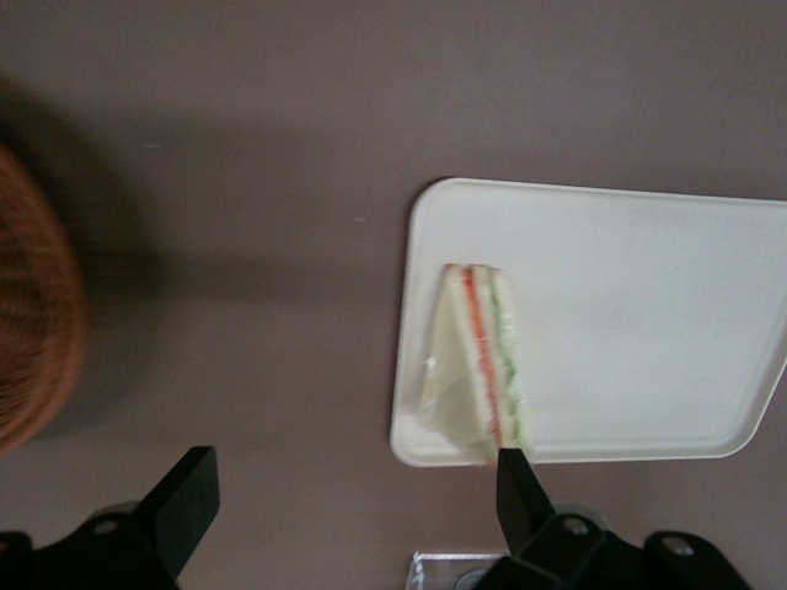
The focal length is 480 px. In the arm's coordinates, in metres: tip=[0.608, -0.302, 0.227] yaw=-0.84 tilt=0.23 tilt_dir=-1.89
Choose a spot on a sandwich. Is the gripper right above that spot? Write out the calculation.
Sandwich: at (471, 393)
Going straight down, the gripper lands at: (345, 265)
Gap right in the image ~ 0.084 m
Gap up in the image ~ -0.077 m
Image right, in the arm's axes = (cos(yaw), sin(yaw)) = (cos(-0.84), sin(-0.84)) = (0.667, -0.745)
Image up, in the arm's axes = (-sin(yaw), cos(yaw)) = (0.745, 0.667)
Move = gap right * image right + gap up * image up = 0.084 * (0.667, -0.745) + (-0.077) * (0.745, 0.667) = (-0.001, -0.114) m
New position = tip + move = (0.608, -0.302) + (-0.001, -0.114) = (0.607, -0.416) m
Distance to move = sqrt((-0.001)**2 + (-0.114)**2) = 0.114 m
Lined up (within 0.02 m)? 0.114 >= 0.02, so no
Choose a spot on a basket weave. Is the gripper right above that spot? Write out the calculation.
Basket weave: at (55, 322)
Going straight down, the gripper lands at: (345, 265)
Gap right in the image ~ -0.190 m
Gap up in the image ~ -0.014 m
Image right, in the arm's axes = (cos(yaw), sin(yaw)) = (cos(-0.84), sin(-0.84)) = (0.667, -0.745)
Image up, in the arm's axes = (-sin(yaw), cos(yaw)) = (0.745, 0.667)
Move = gap right * image right + gap up * image up = -0.190 * (0.667, -0.745) + (-0.014) * (0.745, 0.667) = (-0.137, 0.132) m
New position = tip + move = (0.608, -0.302) + (-0.137, 0.132) = (0.471, -0.170) m
Distance to move = sqrt((-0.137)**2 + 0.132**2) = 0.190 m
Lined up (within 0.02 m)? 0.190 >= 0.02, so no
